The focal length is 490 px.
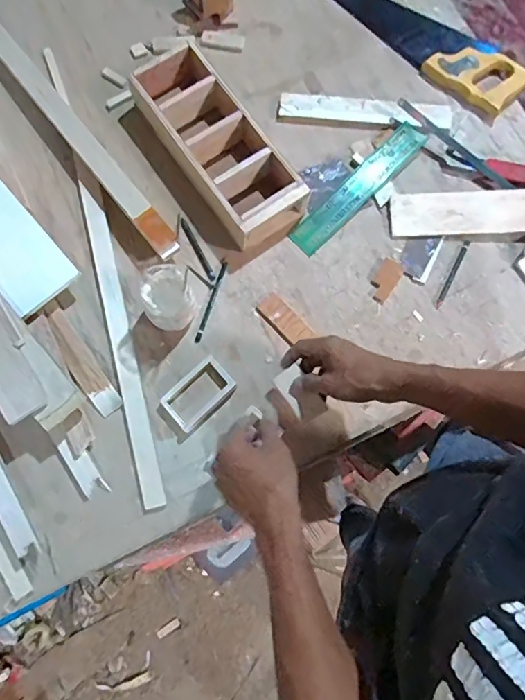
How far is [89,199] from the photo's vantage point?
69.9 centimetres

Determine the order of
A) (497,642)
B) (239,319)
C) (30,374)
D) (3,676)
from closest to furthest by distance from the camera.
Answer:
(497,642)
(30,374)
(239,319)
(3,676)

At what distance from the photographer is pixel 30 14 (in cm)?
77.5

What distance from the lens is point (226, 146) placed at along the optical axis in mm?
724

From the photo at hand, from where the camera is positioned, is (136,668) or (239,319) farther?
(136,668)

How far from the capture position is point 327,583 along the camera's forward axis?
125.1cm

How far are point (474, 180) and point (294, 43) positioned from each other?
0.360m

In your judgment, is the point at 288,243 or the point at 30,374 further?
the point at 288,243

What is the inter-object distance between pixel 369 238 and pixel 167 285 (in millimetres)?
302

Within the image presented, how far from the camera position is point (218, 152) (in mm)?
727

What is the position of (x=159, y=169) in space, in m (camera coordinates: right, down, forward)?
(-0.155, -0.271, 0.733)

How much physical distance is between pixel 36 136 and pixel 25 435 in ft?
1.456

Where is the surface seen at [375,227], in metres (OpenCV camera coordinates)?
(0.165, -0.179, 0.716)

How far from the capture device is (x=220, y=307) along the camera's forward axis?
0.682 meters

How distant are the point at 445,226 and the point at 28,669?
138.9 centimetres

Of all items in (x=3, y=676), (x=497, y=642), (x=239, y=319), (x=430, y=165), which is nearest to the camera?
(x=497, y=642)

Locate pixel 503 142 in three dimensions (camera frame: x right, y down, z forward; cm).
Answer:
(37.5, -32.3, 76.0)

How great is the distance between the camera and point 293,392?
588 millimetres

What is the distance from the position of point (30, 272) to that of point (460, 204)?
1.959 feet

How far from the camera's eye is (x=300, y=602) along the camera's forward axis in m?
0.410

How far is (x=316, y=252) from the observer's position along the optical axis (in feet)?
2.315

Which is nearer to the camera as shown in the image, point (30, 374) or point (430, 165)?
point (30, 374)

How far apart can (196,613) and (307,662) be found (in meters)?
1.020
